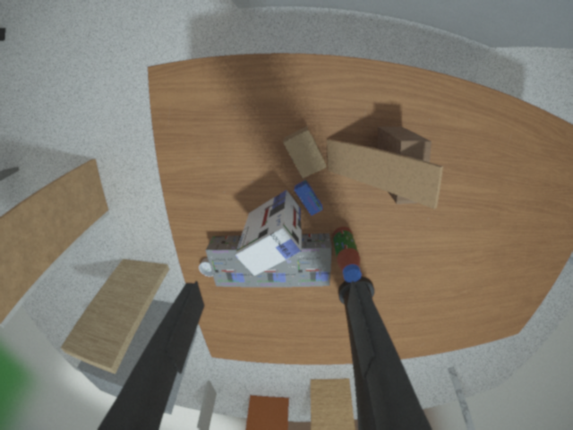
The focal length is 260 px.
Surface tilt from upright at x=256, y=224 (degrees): 0 degrees
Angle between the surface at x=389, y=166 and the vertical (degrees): 37 degrees
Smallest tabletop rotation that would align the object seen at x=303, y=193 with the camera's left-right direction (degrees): 58 degrees
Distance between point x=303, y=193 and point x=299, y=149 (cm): 9.1 centimetres
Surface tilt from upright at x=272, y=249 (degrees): 90 degrees
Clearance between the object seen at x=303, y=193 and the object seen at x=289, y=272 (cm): 5.3 centimetres
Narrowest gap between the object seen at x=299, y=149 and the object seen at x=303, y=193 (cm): 1.9 centimetres
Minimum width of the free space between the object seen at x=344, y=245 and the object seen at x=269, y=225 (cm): 8.5 centimetres
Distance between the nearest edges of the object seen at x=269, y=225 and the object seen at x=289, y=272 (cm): 1.1 centimetres
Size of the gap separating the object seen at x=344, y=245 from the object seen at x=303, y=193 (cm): 6.3 centimetres
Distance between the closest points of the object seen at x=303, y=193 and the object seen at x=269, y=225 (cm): 1.5 centimetres
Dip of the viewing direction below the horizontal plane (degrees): 61 degrees
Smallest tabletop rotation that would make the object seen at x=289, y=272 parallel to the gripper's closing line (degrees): 2 degrees
